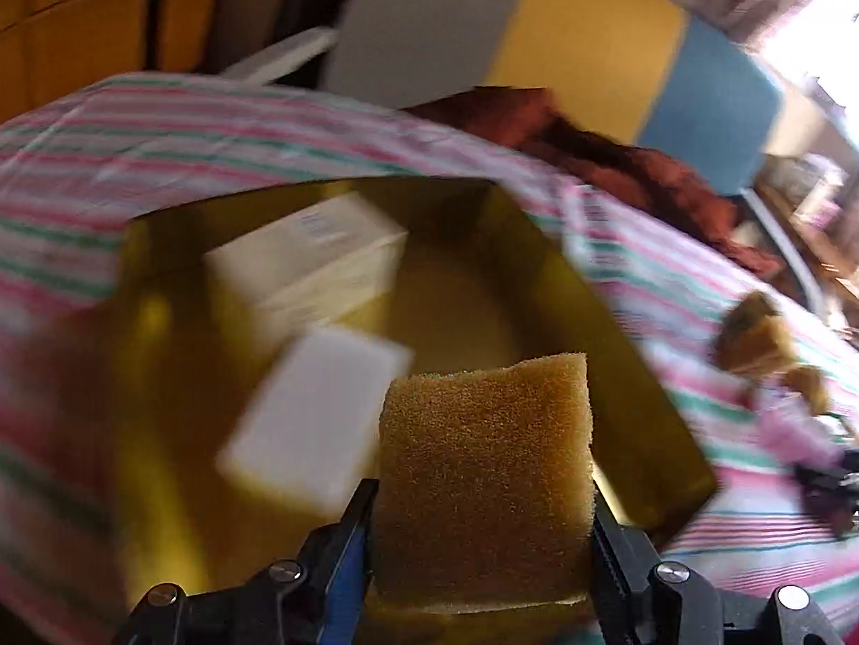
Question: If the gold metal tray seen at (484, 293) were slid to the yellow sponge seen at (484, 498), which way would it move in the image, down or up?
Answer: Down

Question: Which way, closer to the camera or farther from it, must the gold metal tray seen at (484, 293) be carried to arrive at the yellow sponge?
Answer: Closer

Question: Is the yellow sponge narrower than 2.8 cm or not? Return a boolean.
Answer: False

